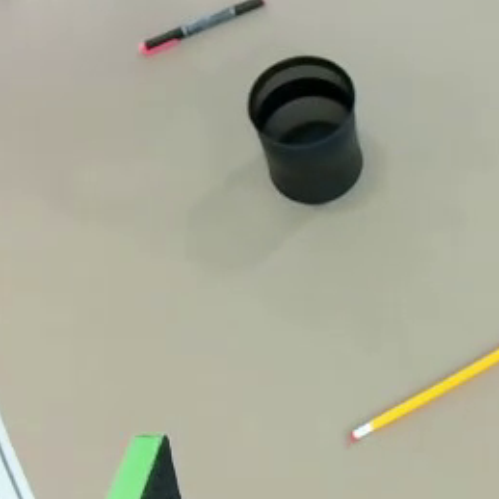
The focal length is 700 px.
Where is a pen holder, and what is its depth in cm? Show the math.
Position in the image: (301, 105)
Edges: (296, 59), (313, 202)
Apparent span = √((313 − 296)² + (202 − 59)²) = 144 px
Physical span ≈ 11.9 cm
Distance from the camera = focal length × physical span ÷ apparent span = 700 × 11.9 ÷ 144 = 57.8 cm
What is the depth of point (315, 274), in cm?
57.0
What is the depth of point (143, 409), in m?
0.54
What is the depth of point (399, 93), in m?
0.63
